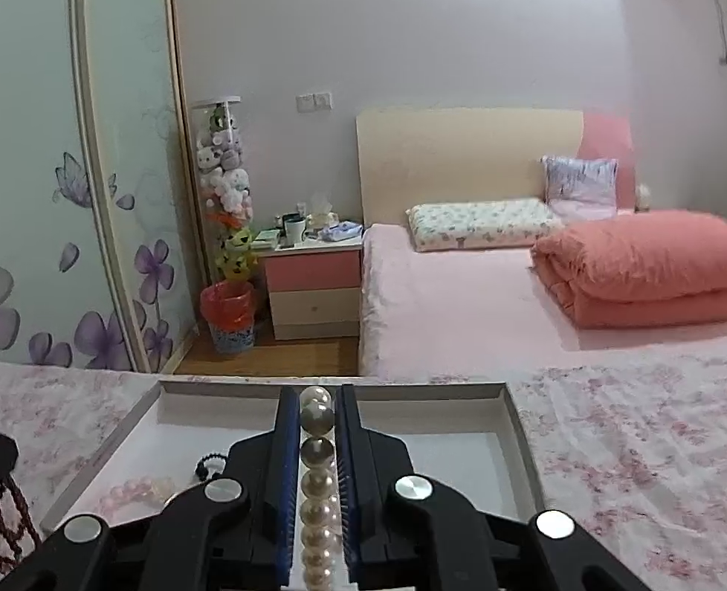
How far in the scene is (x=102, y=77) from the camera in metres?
1.389

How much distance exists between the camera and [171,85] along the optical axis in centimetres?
199.3

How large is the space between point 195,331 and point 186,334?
10.6cm

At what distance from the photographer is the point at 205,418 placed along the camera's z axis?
1.318ft

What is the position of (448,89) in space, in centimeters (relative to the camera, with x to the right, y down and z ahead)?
(44.2, -101.6, 209.9)

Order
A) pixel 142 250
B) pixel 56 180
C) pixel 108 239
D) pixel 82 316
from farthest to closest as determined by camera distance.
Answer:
pixel 142 250 > pixel 108 239 > pixel 82 316 > pixel 56 180

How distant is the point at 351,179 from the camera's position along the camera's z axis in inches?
89.24

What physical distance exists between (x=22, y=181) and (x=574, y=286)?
1644mm

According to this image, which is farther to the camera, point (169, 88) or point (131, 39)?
point (169, 88)

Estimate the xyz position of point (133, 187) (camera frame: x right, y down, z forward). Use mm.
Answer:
(-931, -441, 1667)

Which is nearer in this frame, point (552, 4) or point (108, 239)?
point (108, 239)

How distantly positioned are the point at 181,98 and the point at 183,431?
7.225 feet

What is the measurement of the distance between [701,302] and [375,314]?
100.1cm

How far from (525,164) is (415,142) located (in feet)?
1.867

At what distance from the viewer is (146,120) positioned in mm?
1766

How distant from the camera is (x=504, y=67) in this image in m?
2.045

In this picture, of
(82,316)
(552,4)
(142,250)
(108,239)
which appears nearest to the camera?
(82,316)

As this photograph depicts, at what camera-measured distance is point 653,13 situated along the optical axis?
73.46 inches

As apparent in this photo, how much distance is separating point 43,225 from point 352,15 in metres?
1.722

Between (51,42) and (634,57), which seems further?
(634,57)

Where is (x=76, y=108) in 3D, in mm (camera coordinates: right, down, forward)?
(-986, -653, 1271)

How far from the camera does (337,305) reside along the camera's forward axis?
2113 millimetres

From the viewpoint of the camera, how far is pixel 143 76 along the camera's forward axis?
1700mm
